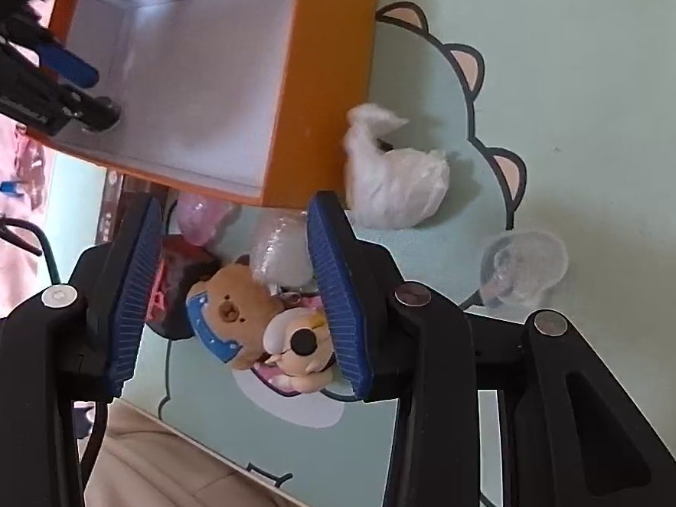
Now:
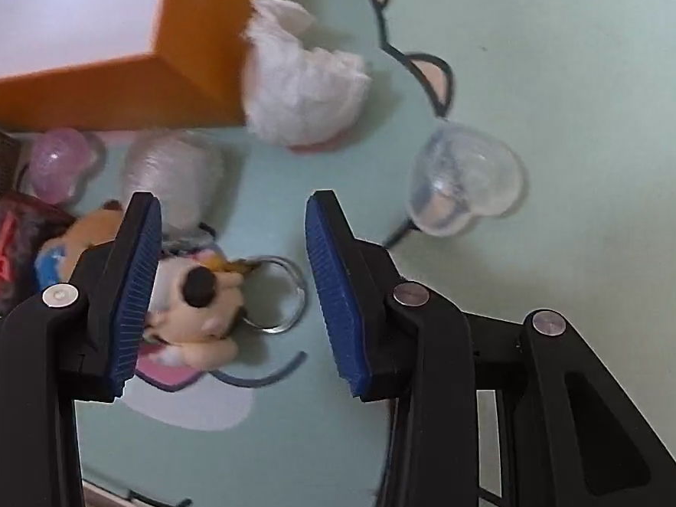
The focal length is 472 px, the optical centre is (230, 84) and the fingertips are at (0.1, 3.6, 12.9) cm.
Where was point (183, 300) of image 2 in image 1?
[291, 348]
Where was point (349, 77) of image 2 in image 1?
[433, 182]
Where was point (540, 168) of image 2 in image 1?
[586, 266]
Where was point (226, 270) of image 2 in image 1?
[328, 324]
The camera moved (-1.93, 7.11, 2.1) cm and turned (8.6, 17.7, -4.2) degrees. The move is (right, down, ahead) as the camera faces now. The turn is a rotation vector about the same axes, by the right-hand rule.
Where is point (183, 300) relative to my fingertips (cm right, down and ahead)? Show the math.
Match in image 1: (291, 348)
Lens distortion: too large to triangulate
Depth: about 13.5 cm
Right of the camera: about -1.5 cm
Down from the camera: about 6.7 cm
From the fingertips = (right, down, depth) - fingertips = (-1.5, 6.7, 13.5) - (0.1, 3.6, 12.9) = (-1.6, 3.1, 0.6) cm
Would closing now pinch that exact spot? no
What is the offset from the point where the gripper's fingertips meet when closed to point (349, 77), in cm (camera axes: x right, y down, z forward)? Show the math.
Match in image 1: (433, 182)
Lens distortion: noticeable, but triangulation still works here
Corrected for the turn = (433, 182) rotated by (-8.6, -17.7, 4.2) degrees = (271, 258)
Shift in y = 258 - 77 = 181 px
Pixels from centre = 258 - 84 = 174 px
Depth = (focal length * move down - pixels from centre * move ahead) / shift = (472 * 7.11 - 174 * 2.1) / 181 = (3355.92 - 365.4) / 181 = 2990.52 / 181 = 16.5 cm
Right of the camera = (x - centre x) * depth / focal length = (349 - 230) * 16.5 / 472 = 4.2 cm
Down from the camera = (y - centre y) * depth / focal length = (77 - 84) * 16.5 / 472 = -0.2 cm
From the fingertips = (right, down, depth) - fingertips = (4.2, -0.2, 16.5) - (0.1, 3.6, 12.9) = (4.1, -3.8, 3.6) cm
Would closing now pinch that exact spot? no
